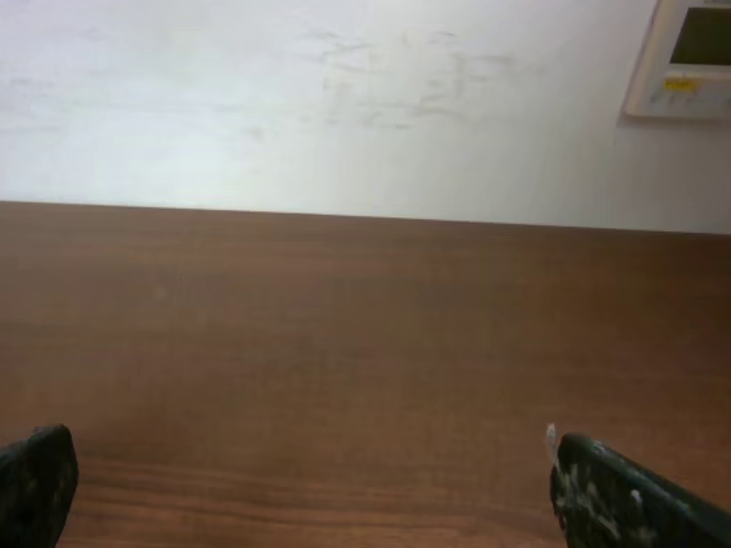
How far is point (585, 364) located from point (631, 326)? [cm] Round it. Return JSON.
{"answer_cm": 9}
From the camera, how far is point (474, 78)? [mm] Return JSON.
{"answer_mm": 557}
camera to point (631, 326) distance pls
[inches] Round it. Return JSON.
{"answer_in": 18}
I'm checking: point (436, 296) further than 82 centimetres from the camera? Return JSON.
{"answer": false}
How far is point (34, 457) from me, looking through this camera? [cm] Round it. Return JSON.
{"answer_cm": 8}
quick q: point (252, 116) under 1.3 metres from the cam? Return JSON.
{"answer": true}
